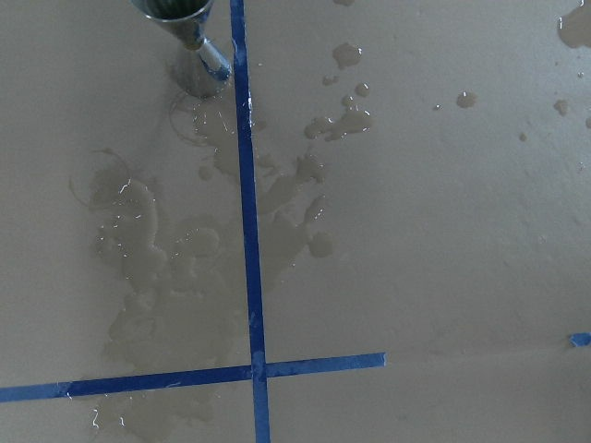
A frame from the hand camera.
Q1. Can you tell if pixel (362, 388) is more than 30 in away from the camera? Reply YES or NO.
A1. NO

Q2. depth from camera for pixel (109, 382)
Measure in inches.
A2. Approximately 11.8 in.

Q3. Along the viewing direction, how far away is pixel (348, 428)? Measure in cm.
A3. That's 31.2 cm.

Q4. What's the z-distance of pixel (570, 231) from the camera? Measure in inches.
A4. I'd estimate 13.1 in.

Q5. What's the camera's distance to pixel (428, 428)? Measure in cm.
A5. 31.7 cm, roughly.

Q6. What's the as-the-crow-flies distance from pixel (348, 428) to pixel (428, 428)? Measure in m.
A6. It comes to 0.060 m.

